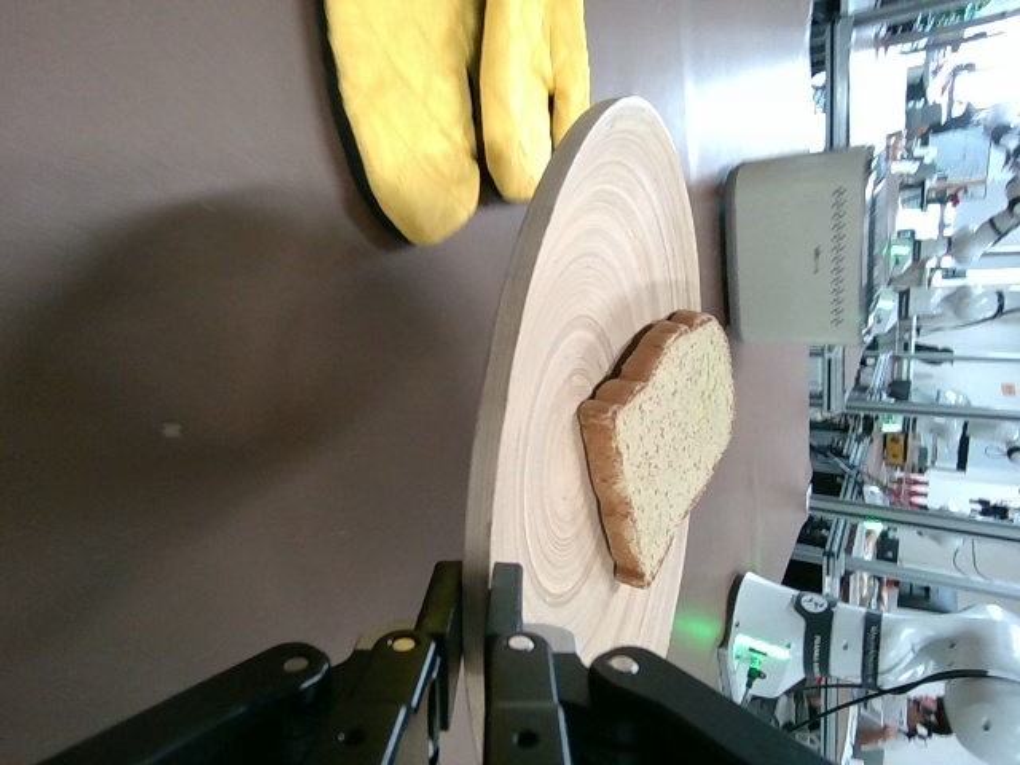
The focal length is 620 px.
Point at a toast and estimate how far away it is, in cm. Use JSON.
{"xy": [668, 439], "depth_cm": 29.1}
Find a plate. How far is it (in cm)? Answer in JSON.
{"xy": [590, 317], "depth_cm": 24.2}
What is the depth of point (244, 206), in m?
0.262
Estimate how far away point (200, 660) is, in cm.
25.6
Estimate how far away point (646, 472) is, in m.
0.278
